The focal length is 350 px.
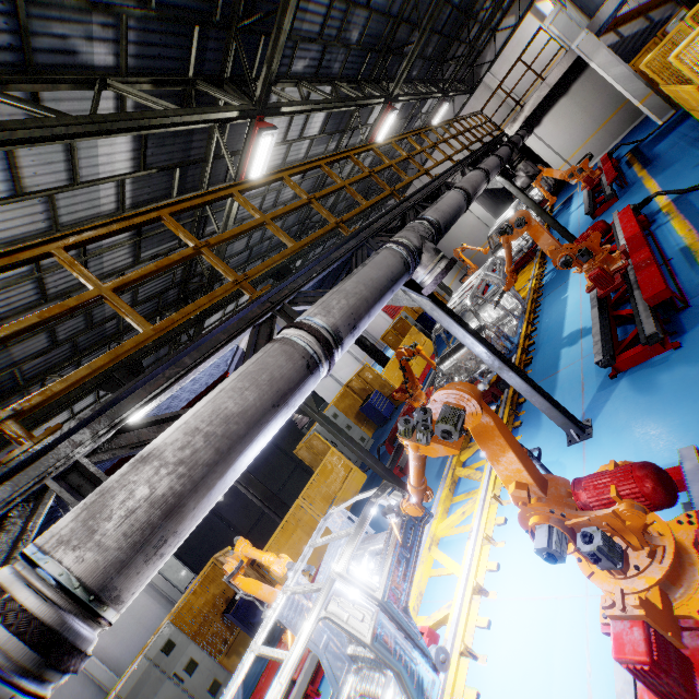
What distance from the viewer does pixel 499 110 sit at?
23719 mm

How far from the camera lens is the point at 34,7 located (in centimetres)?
453

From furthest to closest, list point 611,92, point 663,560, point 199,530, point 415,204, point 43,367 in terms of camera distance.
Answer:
point 611,92, point 199,530, point 43,367, point 415,204, point 663,560

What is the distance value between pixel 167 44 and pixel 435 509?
31.1ft

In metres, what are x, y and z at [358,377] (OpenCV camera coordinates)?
(0.40, 1.19, 14.90)

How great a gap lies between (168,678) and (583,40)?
22.1 m

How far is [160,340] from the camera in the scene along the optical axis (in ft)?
38.5

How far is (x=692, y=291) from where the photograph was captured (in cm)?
503

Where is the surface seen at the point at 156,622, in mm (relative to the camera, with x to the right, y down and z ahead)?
(-10531, 14887, 19094)

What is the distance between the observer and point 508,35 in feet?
70.7

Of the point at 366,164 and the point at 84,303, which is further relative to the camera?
the point at 366,164

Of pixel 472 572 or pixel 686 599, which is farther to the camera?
pixel 472 572

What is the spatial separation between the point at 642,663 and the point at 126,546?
2.90 meters

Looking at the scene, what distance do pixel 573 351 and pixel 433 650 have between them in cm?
534

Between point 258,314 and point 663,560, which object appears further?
point 258,314

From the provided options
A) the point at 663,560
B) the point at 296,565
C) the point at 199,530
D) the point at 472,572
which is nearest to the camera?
the point at 663,560

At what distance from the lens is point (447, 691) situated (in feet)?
11.5

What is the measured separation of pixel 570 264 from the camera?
22.0 feet

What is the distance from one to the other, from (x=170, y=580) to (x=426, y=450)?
2211 centimetres

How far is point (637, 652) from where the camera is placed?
2.07 m

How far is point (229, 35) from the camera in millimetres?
7039

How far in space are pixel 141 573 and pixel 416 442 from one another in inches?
76.9

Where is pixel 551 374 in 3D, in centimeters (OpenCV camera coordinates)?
(380, 46, 659)
